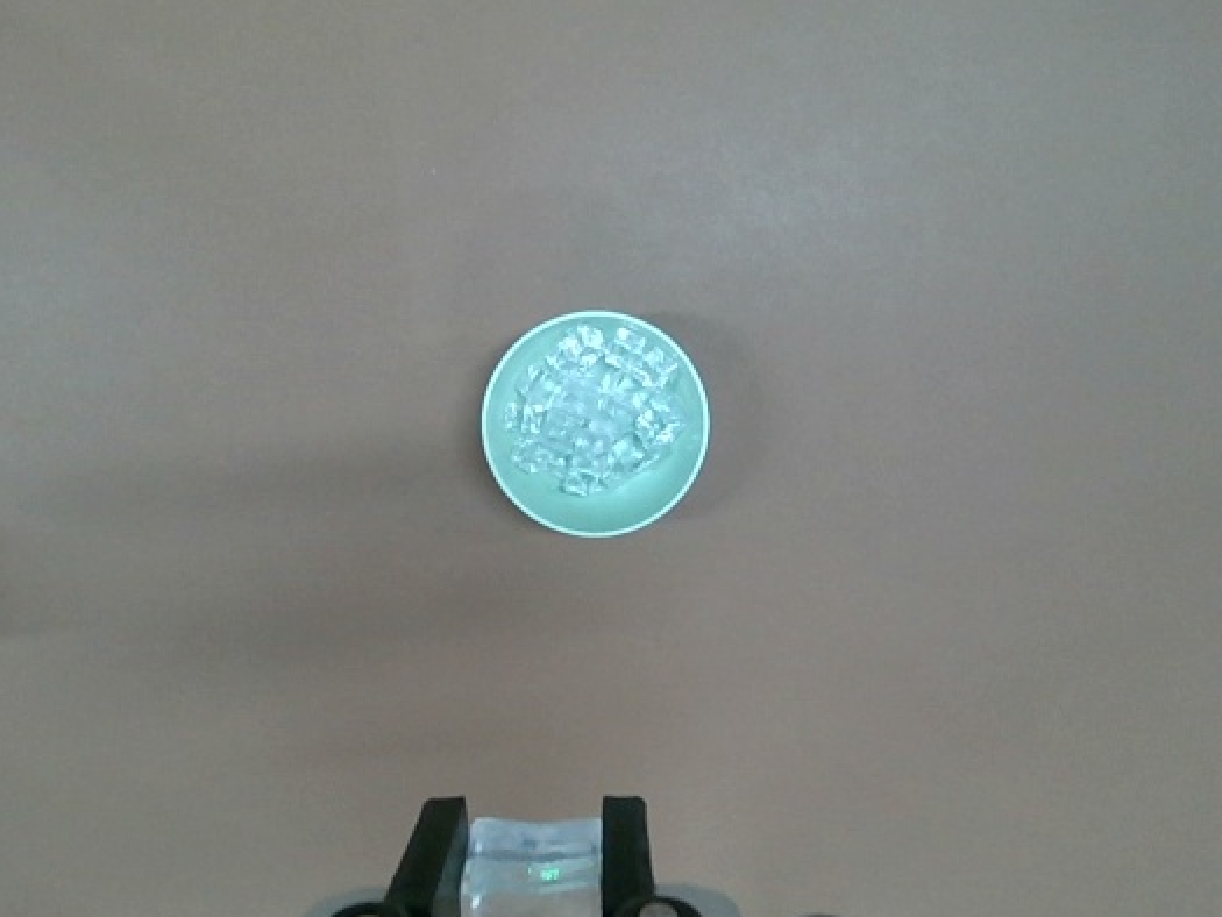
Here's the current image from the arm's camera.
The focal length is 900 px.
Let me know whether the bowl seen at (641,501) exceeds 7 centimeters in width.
Yep.

